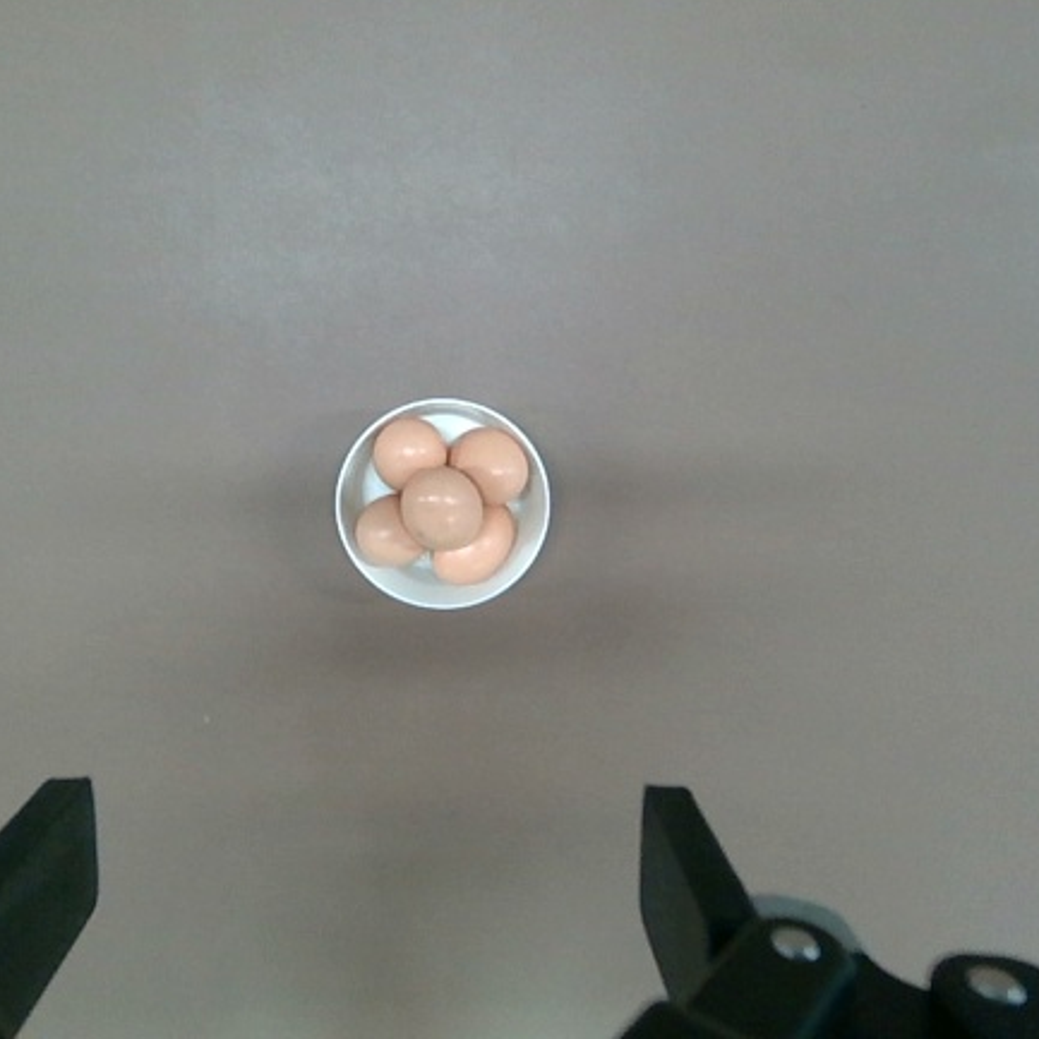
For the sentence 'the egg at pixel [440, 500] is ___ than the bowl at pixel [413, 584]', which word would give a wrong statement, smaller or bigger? Bigger
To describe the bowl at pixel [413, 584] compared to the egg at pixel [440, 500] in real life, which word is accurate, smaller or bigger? Bigger
